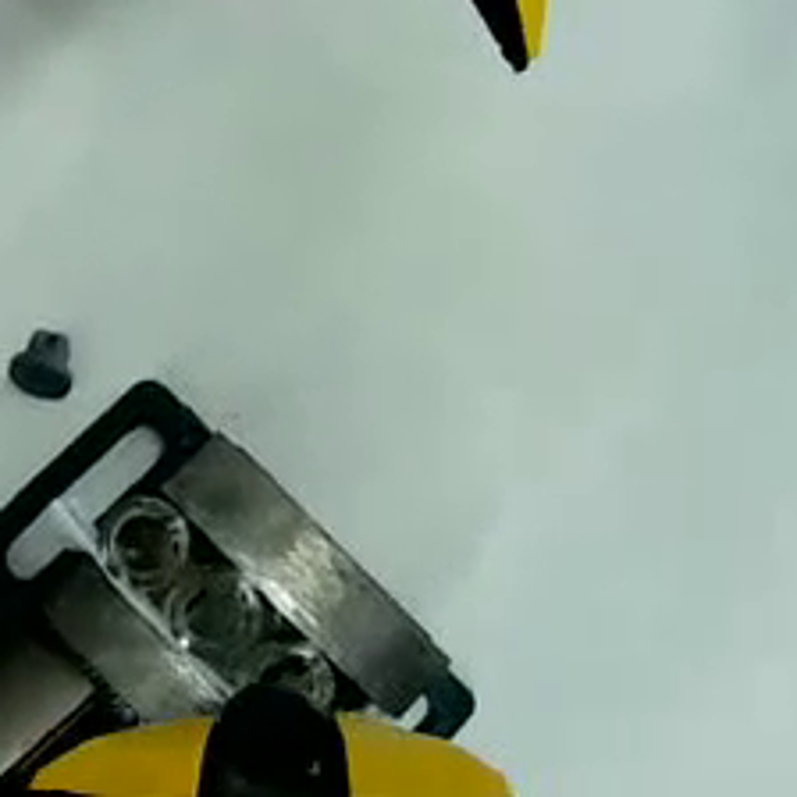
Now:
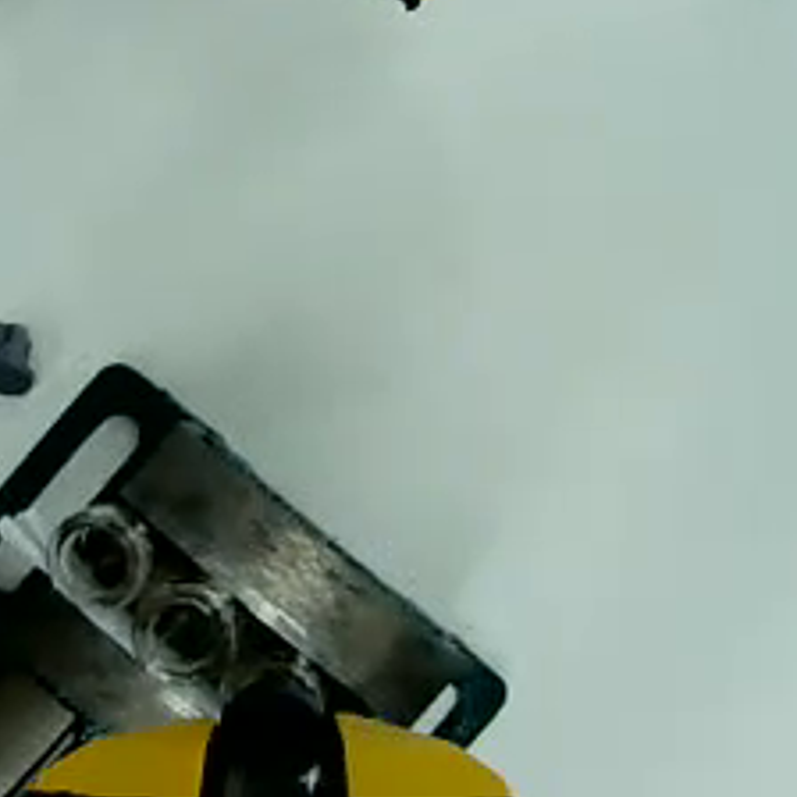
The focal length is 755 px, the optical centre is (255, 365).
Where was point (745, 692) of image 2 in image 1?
[688, 723]
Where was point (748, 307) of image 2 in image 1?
[709, 379]
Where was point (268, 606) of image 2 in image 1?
[287, 598]
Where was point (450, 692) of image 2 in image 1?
[423, 700]
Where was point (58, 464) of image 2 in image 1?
[85, 465]
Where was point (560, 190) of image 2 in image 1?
[550, 262]
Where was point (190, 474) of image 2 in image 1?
[226, 476]
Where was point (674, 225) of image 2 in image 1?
[648, 302]
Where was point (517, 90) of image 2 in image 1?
[520, 170]
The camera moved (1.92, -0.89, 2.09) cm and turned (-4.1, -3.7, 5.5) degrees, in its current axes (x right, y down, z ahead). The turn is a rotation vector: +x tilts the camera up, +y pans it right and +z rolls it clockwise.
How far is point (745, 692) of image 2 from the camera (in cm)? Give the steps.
In image 1: (688, 723)
Lens distortion: too large to triangulate
Estimated depth ~ 18.1 cm
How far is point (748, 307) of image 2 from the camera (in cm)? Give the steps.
In image 1: (709, 379)
Lens distortion: too large to triangulate
Estimated depth ~ 20.3 cm
